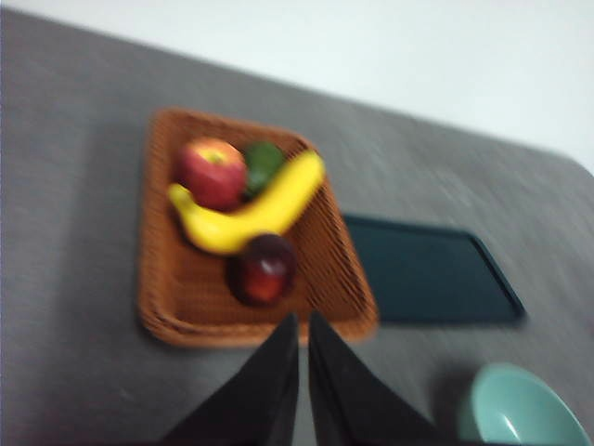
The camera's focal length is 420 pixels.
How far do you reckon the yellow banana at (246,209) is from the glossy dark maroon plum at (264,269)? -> Approx. 0.087 m.
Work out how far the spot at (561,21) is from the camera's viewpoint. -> Approx. 0.805 m.
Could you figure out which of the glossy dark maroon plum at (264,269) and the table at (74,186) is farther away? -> The table.
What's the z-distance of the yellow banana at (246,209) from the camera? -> Approx. 0.417 m.
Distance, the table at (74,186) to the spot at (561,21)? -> Approx. 0.887 m.
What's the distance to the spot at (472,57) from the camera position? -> Approx. 0.821 m.
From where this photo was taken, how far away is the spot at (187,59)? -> Approx. 0.682 m.
